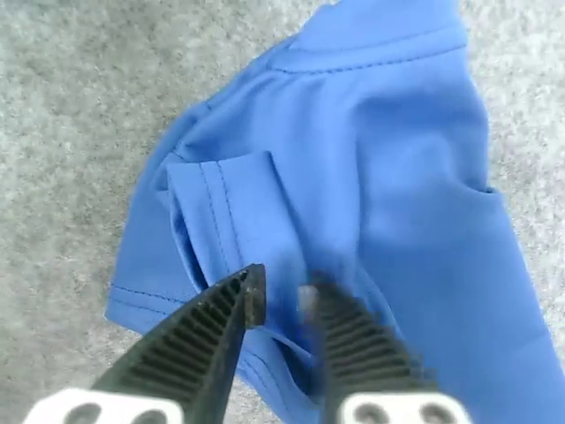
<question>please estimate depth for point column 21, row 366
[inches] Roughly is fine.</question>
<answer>7 in</answer>
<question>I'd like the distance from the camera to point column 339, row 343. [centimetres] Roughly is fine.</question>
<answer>9 cm</answer>
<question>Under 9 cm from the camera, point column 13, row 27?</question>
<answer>No</answer>
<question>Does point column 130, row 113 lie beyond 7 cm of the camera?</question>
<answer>Yes</answer>
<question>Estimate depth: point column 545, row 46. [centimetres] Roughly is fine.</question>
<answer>17 cm</answer>
